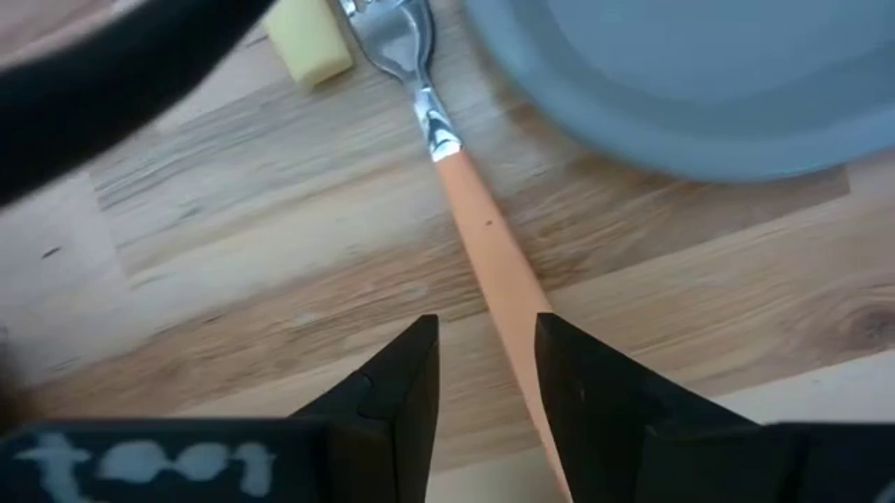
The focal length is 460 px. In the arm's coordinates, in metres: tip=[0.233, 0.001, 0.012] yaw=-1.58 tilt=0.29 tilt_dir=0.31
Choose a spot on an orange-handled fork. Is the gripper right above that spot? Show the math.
Orange-handled fork: pixel (476, 229)
Going straight down, the gripper lands at: (492, 318)
Gap right in the image ≈ -0.004 m
Gap up in the image ≈ 0.025 m
Image right, in the arm's axes = (cos(yaw), sin(yaw)) = (cos(-1.58), sin(-1.58)) = (-0.009, -1.000)
Image up, in the arm's axes = (-sin(yaw), cos(yaw)) = (1.000, -0.009)
Move = gap right * image right + gap up * image up = -0.004 * (-0.009, -1.000) + 0.025 * (1.000, -0.009) = (0.025, 0.004) m
Goal = tip + move = (0.233, 0.001) + (0.025, 0.004) = (0.258, 0.005) m
Length of the move = sqrt(0.025^2 + 0.004^2) = 0.025 m
Lined up (within 0.02 m)? 0.025 >= 0.02, so no
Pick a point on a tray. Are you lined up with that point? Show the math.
Tray: pixel (671, 84)
Going straight down, the gripper lands at: (492, 318)
Gap right in the image ≈ 0.048 m
Gap up in the image ≈ 0.064 m
Image right, in the arm's axes = (cos(yaw), sin(yaw)) = (cos(-1.58), sin(-1.58)) = (-0.009, -1.000)
Image up, in the arm's axes = (-sin(yaw), cos(yaw)) = (1.000, -0.009)
Move = gap right * image right + gap up * image up = 0.048 * (-0.009, -1.000) + 0.064 * (1.000, -0.009) = (0.064, -0.049) m
Goal = tip + move = (0.233, 0.001) + (0.064, -0.049) = (0.297, -0.048) m
Length of the move = sqrt(0.064^2 + (-0.049)^2) = 0.081 m
Lined up (within 0.02 m)? 0.081 >= 0.02, so no
